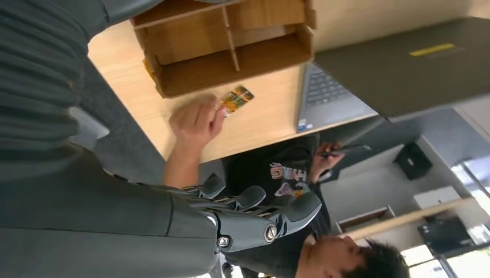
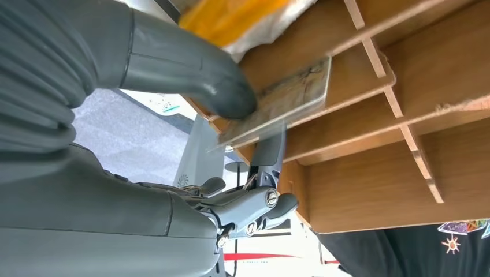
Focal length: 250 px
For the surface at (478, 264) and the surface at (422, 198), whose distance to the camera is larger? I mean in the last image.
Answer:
the surface at (478, 264)
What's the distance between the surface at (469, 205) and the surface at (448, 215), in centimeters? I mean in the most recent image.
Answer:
1.6 cm
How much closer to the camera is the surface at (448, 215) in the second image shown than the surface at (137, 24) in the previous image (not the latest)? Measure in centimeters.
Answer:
8.0 cm
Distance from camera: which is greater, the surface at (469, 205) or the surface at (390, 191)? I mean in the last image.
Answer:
the surface at (390, 191)
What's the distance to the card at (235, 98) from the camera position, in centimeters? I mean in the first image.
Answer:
53.5 cm
